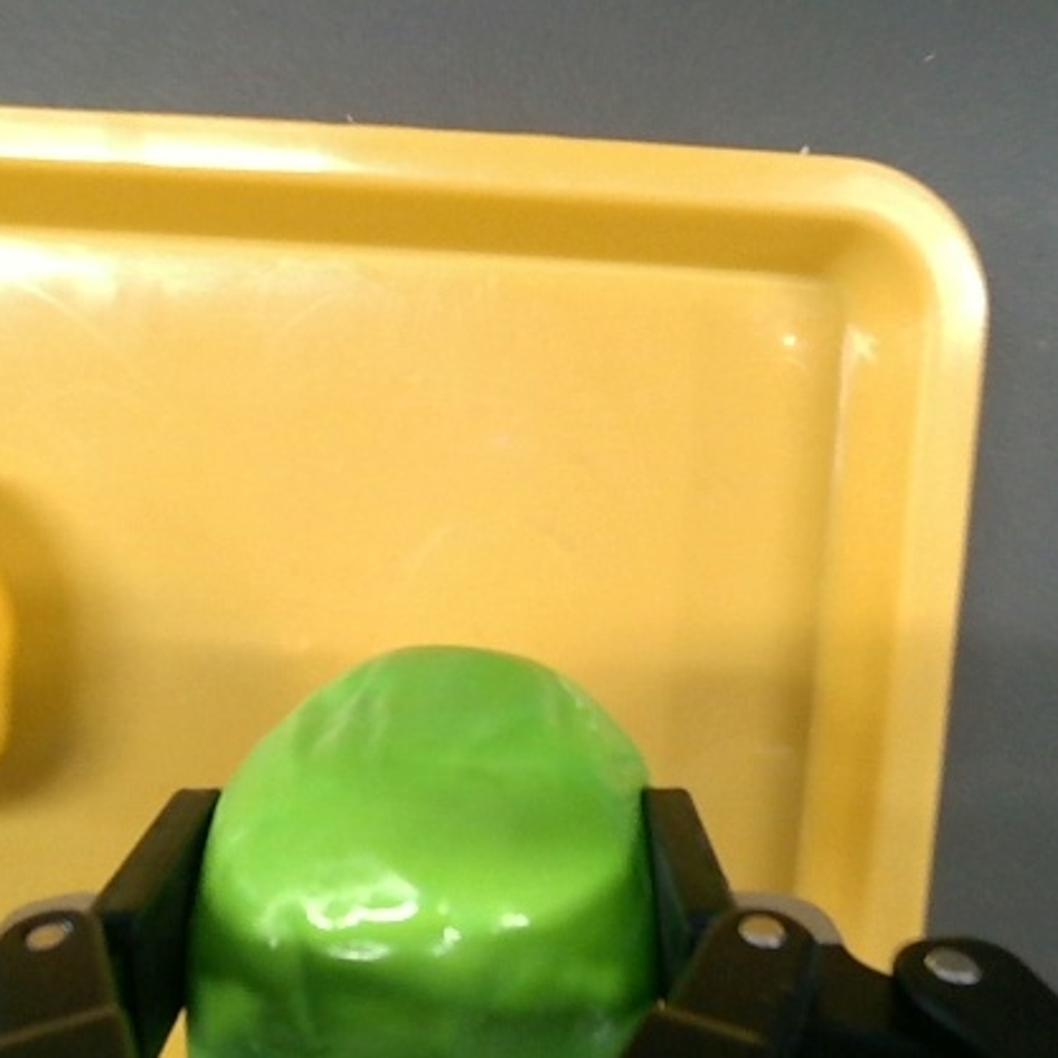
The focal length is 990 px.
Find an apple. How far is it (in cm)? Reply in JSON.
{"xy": [427, 879], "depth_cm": 11.8}
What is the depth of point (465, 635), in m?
0.264
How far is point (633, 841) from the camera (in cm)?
13.3
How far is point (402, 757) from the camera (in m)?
0.131
